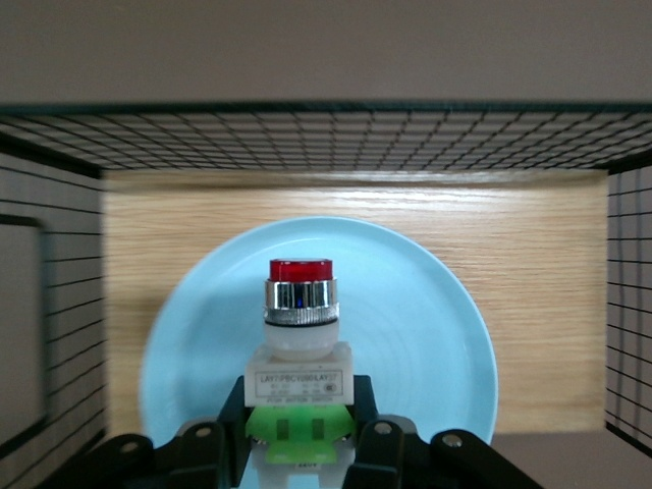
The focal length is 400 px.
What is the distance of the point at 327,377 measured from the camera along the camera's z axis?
130mm

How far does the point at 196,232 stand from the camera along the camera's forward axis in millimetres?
215

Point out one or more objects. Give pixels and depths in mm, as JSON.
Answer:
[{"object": "red button", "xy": [301, 337], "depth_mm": 129}]

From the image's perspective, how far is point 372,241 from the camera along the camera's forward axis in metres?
0.206

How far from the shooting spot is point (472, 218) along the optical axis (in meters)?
0.220

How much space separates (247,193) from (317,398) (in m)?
0.124

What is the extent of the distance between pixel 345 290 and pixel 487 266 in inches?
3.18

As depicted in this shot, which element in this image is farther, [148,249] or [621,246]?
[621,246]

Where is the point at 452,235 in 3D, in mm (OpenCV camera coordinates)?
(68, -7, 217)

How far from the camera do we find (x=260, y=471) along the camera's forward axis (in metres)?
0.127

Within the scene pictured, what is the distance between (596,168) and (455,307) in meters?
0.116

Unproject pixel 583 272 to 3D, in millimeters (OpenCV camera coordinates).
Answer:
(142, 13, 218)

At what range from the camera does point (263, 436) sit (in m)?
0.128

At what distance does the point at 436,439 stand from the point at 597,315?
16.9 cm

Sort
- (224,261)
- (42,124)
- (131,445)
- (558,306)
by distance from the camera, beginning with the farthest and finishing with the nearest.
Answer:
1. (558,306)
2. (224,261)
3. (42,124)
4. (131,445)

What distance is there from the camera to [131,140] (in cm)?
16.8

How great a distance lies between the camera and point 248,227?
0.708 ft

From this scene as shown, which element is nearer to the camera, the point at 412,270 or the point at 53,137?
the point at 53,137
